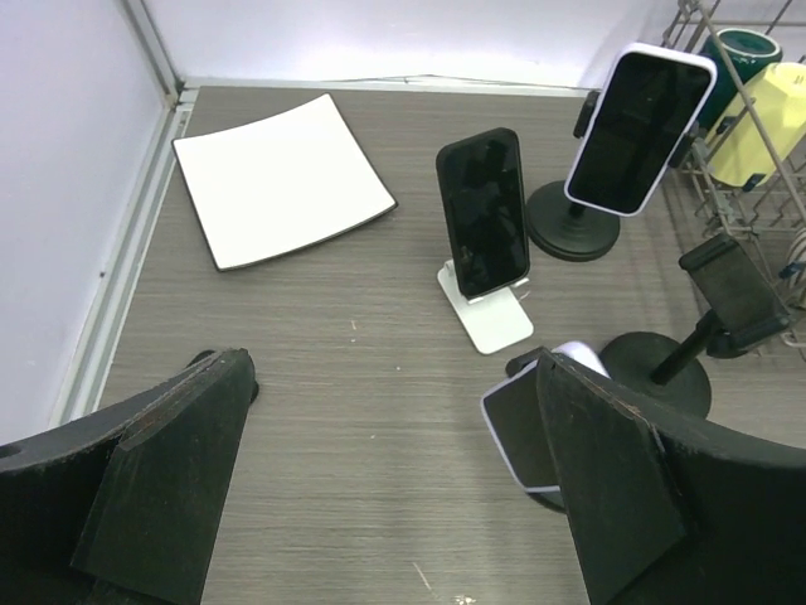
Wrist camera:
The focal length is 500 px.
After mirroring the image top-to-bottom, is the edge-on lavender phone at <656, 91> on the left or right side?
Right.
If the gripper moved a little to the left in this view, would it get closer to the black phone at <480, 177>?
No.
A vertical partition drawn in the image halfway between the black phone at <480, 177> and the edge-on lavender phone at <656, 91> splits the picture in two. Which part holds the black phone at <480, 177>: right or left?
Left.
